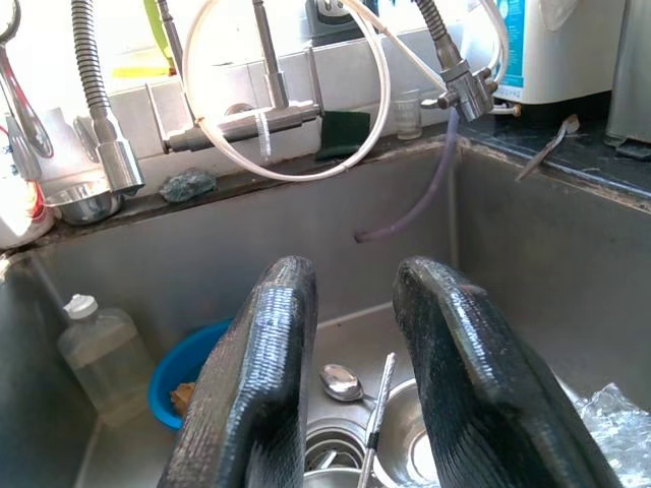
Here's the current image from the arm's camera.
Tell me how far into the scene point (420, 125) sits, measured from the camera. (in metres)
Point (420, 125) sits about 0.534 metres away.

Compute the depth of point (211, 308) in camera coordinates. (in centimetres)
About 53.3 centimetres from the camera.

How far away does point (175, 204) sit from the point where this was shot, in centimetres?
Roughly 47.0 centimetres from the viewpoint.

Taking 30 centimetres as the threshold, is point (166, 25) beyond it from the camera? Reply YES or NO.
YES

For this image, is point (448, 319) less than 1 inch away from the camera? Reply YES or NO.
NO

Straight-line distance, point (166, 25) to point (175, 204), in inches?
approx 7.4 inches

